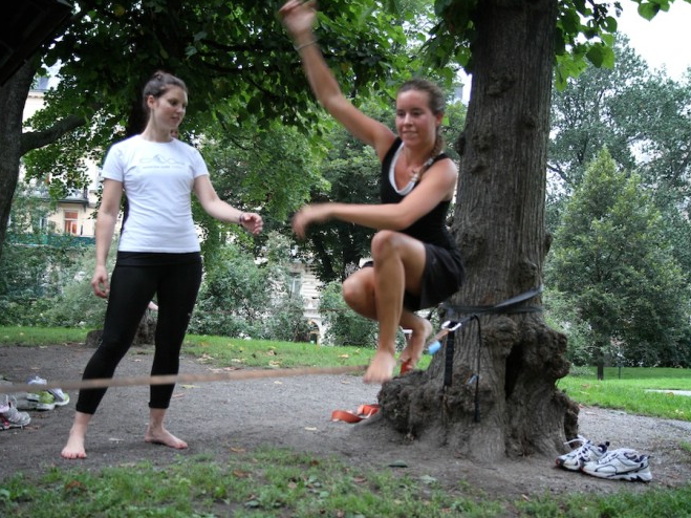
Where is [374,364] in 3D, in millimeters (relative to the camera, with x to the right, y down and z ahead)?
(158, 567, 4347)

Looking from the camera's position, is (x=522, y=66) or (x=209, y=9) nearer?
(x=522, y=66)

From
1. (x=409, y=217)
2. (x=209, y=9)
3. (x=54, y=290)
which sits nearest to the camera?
(x=409, y=217)

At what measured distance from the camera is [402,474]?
5551mm

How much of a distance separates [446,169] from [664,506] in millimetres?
3038

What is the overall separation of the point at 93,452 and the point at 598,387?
10.3 metres

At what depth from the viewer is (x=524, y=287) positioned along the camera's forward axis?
6.59 metres

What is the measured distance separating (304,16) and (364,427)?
3.67 metres

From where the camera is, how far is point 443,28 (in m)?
7.98

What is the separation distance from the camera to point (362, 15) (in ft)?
35.5

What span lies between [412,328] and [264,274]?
17546 millimetres

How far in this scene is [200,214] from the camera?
23494 millimetres

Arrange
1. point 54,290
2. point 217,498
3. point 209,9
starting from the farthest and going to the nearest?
point 54,290 → point 209,9 → point 217,498

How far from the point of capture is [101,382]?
3.12m

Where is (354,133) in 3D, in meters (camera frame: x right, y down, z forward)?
(0.05, -0.70, 4.48)

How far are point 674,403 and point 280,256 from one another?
508 inches

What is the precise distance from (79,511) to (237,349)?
351 inches

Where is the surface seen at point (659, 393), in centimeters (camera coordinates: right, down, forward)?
(537, 231, 1394)

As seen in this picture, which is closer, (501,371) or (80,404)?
(80,404)

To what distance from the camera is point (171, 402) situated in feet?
27.0

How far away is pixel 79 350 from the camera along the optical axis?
12249mm

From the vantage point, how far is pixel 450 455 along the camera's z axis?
6.17 metres

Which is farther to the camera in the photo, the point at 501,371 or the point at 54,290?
the point at 54,290
